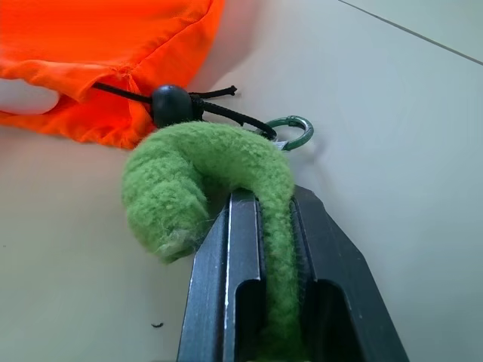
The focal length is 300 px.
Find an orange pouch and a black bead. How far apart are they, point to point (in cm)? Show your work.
Orange pouch: pixel (134, 45), depth ≈ 14.8 cm
Black bead: pixel (171, 101), depth ≈ 11.8 cm
Difference in the image plane ≈ 4.4 cm
Depth difference = 14.8 − 11.8 = 3.0 cm
Distance = √(difference in the image plane² + depth difference²) = √(4.4² + 3.0²) = 5.3 cm
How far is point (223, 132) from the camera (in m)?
0.09
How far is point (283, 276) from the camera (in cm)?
6.3
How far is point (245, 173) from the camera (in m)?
0.09
